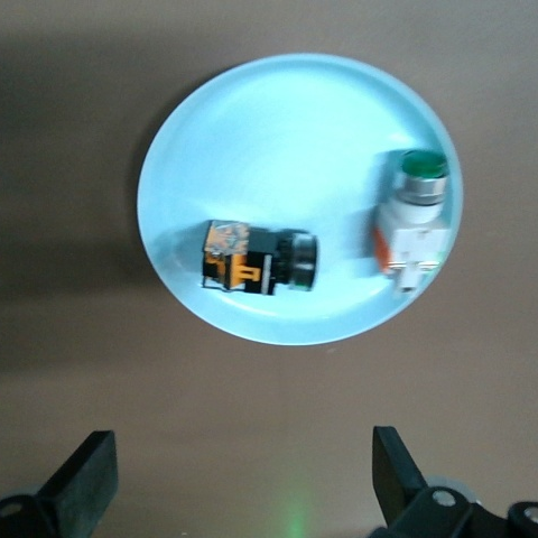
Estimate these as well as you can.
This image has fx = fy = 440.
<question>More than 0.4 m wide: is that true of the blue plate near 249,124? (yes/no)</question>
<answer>No</answer>
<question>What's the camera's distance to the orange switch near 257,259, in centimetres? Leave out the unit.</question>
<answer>24.5</answer>
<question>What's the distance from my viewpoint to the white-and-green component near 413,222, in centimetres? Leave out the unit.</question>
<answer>23.7</answer>
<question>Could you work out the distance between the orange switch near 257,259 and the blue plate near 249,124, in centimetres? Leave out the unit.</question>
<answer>7.3</answer>
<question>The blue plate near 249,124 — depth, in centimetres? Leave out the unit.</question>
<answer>23.6</answer>
